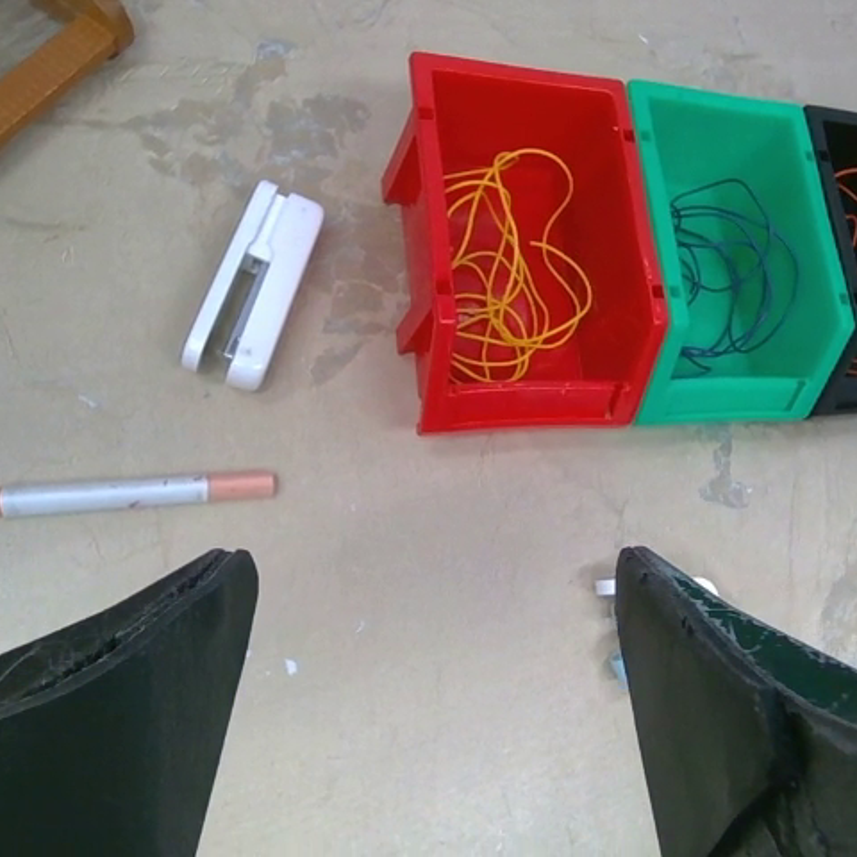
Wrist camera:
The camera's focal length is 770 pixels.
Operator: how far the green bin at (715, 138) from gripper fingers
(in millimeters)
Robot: 396 mm.
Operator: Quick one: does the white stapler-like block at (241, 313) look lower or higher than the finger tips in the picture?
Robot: Higher.
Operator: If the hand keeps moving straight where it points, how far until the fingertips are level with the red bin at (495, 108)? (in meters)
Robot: 0.311 m.
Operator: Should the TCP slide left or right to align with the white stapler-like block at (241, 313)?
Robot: Left.
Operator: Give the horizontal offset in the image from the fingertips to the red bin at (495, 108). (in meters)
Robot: 0.020 m to the right.
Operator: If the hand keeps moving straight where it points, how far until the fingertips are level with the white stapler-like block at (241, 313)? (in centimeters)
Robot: 21.4 cm.
